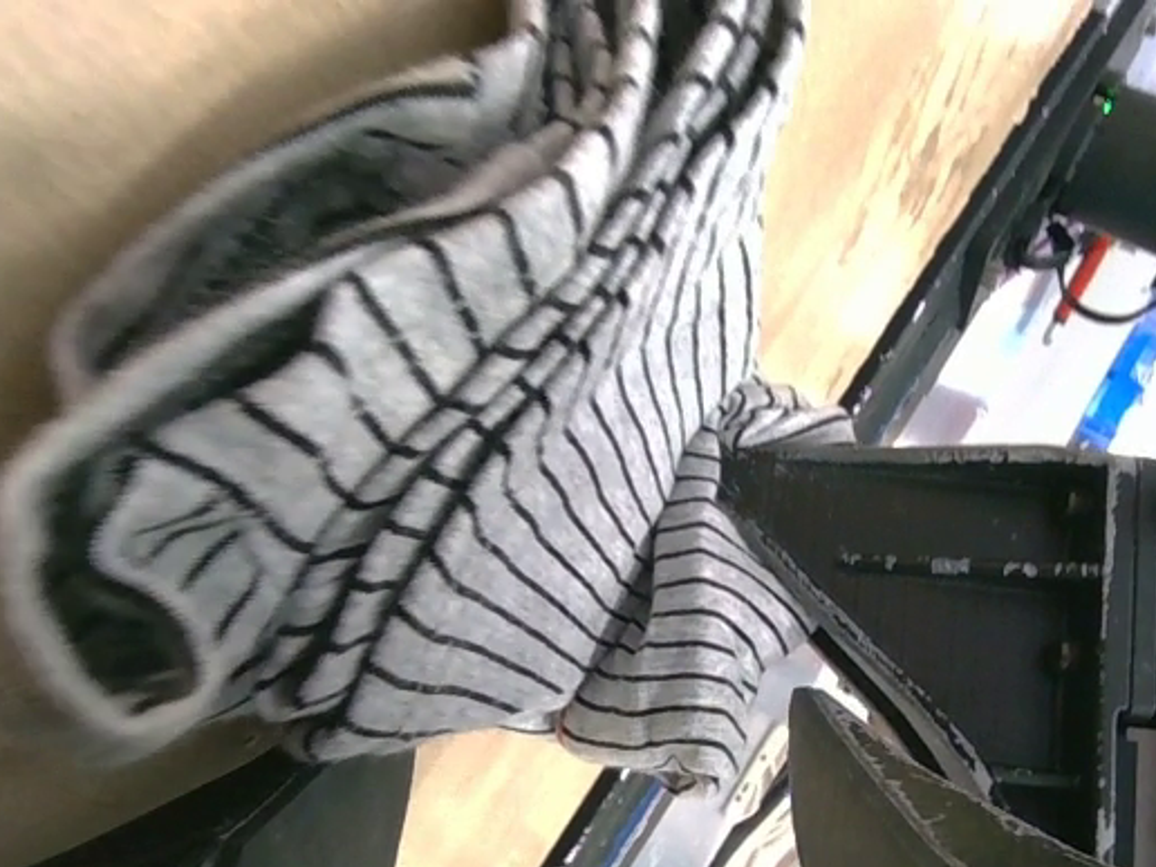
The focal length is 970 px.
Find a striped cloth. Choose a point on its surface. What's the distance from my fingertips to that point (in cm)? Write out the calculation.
Where the fingertips would meet: pixel (595, 702), depth ~ 14.8 cm
Striped cloth: pixel (357, 532), depth ~ 9.4 cm
Ahead = object depth - fingertip depth = 9.4 - 14.8 = -5.4 cm
Right of the fingertips ~ -2.1 cm
Down from the fingertips ~ -2.5 cm
Distance = sqrt(ahead**2 + right**2 + down**2) = sqrt((-5.4)**2 + (-2.1)**2 + (-2.5)**2) = 6.3 cm
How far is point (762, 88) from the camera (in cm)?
11.0
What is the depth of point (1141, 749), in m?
0.172
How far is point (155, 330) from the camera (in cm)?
7.6
